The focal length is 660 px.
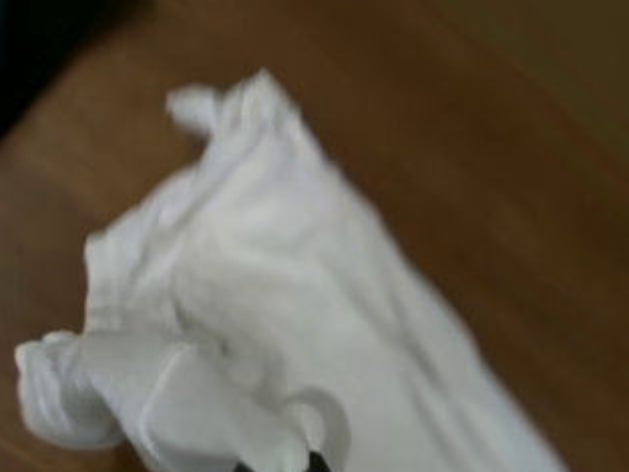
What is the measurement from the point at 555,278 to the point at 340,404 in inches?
10.33

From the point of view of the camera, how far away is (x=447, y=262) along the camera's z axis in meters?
0.54

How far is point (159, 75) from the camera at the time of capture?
0.48m

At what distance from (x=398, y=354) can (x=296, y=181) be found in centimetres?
14.3

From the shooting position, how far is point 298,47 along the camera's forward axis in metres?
0.55

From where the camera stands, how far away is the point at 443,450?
0.45 m

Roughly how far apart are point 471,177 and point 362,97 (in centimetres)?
12.1

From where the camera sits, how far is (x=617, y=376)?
584 millimetres

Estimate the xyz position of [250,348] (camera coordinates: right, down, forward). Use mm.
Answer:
(-42, 74, 424)

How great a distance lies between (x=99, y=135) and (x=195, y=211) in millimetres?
83

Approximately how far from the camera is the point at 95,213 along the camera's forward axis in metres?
0.42

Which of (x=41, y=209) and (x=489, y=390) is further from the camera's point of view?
(x=489, y=390)

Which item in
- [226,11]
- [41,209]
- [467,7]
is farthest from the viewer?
[467,7]

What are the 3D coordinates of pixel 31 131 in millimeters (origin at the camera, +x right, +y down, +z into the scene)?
(-184, -68, 418)

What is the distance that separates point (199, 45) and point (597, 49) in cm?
36.6

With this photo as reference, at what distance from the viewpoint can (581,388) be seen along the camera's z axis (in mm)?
559

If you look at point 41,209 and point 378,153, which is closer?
point 41,209

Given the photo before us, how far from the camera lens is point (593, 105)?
0.66m

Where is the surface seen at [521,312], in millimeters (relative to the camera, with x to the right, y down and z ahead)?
(175, 65, 559)

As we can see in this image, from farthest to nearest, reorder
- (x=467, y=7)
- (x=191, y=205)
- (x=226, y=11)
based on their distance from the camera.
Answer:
(x=467, y=7)
(x=226, y=11)
(x=191, y=205)

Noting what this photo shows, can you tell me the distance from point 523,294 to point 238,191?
0.27m

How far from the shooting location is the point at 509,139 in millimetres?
627

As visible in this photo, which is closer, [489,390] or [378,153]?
[489,390]
